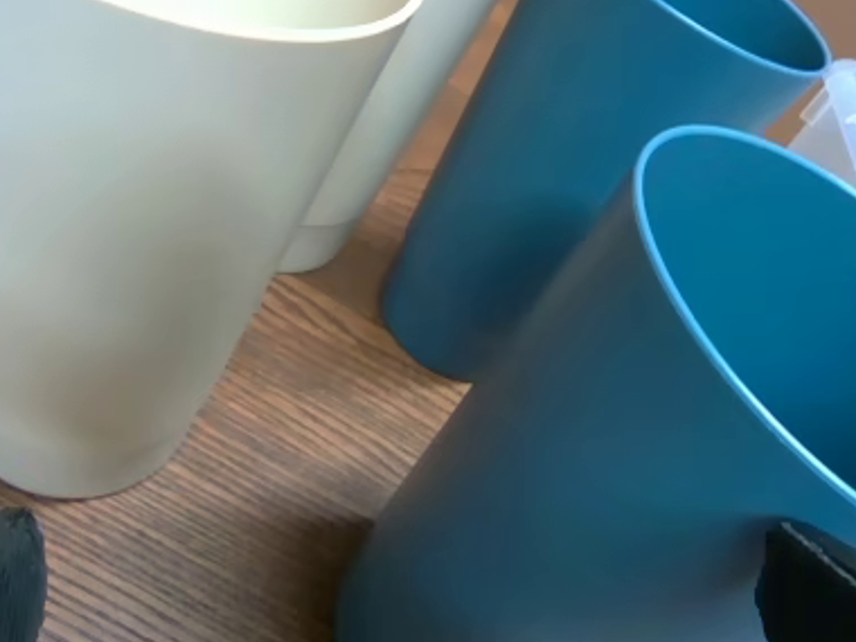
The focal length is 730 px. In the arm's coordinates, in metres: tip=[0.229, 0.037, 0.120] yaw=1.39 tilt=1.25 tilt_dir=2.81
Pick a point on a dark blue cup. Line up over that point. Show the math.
Dark blue cup: pixel (658, 41)
Spot straight below the gripper: below the picture
Gap right in the picture ≈ 0.061 m
Gap up in the picture ≈ 0.136 m
Picture right, in the arm's axes = (cos(yaw), sin(yaw)) = (cos(1.39), sin(1.39)) = (0.180, 0.984)
Picture up, in the arm's axes = (-sin(yaw), cos(yaw)) = (-0.984, 0.180)
Move = gap right · picture right + gap up · picture up = 0.061 · (0.180, 0.984) + 0.136 · (-0.984, 0.180) = (-0.123, 0.085) m
New position = tip + move = (0.229, 0.037) + (-0.123, 0.085) = (0.106, 0.122) m
Distance to move = √((-0.123)² + 0.085²) = 0.150 m
Lined up before moving (within 0.02 m)? 0.150 ≥ 0.02, so no
